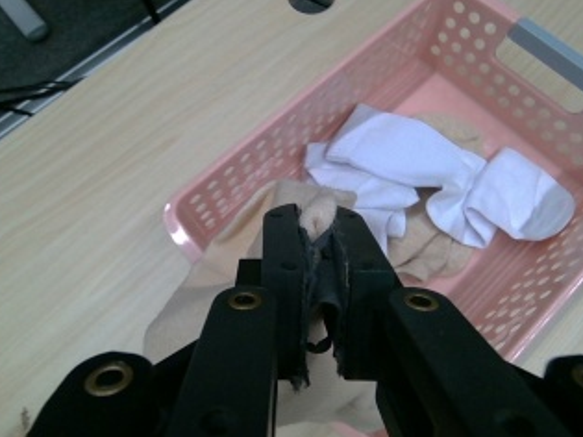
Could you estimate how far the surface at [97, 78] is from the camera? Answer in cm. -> 38.6 cm
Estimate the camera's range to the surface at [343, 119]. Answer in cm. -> 36.4 cm
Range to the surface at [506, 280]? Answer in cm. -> 32.4 cm
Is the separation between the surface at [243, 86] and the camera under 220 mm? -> no
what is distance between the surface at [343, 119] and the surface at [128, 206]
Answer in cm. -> 20.5 cm
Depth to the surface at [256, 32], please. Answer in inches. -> 15.9 in
